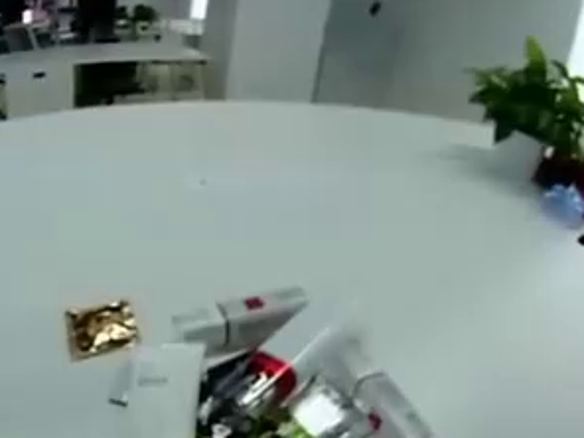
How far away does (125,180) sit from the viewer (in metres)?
0.608

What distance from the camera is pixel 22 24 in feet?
8.464

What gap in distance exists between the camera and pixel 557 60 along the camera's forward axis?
1.947 meters

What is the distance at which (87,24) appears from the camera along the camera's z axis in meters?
3.205

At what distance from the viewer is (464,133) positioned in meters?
1.444

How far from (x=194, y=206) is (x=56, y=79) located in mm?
1914

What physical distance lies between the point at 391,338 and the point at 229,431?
0.187 m

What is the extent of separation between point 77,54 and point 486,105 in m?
2.357

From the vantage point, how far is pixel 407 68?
288.6cm

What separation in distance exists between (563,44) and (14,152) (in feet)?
8.428

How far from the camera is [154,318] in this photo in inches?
14.04

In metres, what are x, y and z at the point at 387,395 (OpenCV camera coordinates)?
(0.070, 0.125, 0.276)

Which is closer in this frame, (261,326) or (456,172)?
(261,326)

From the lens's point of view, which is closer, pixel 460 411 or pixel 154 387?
pixel 154 387

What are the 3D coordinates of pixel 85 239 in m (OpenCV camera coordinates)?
(-0.243, 0.018, 0.453)

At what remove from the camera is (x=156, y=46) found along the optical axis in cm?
276.8

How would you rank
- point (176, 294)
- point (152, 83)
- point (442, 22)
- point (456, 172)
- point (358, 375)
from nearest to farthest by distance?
point (358, 375) < point (176, 294) < point (456, 172) < point (442, 22) < point (152, 83)

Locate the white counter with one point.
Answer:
(267, 214)
